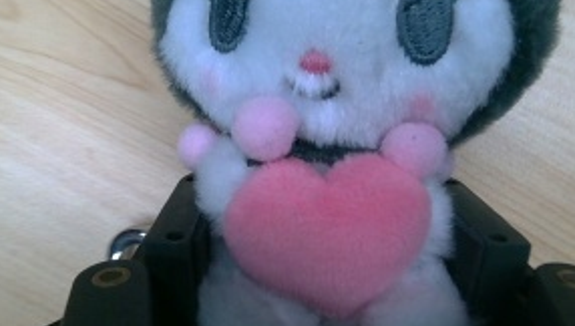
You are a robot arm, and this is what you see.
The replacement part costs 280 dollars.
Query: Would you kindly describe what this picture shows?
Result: A white and dark grey plush character with pink pom-poms and a pink heart on its front sits between black gripper parts, above a light wood-grain surface.
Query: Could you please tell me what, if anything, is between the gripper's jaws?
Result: A plush toy
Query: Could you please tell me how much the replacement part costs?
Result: 280 dollars
Query: Give me the range from the camera to point (67, 23). Measure in cm.
Result: 14.3 centimeters.
Query: Would you say point (187, 25) sits under 11 centimeters away from the camera? Reply YES or NO.
Result: YES.
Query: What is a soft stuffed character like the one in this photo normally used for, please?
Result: Playing, cuddling or decoration
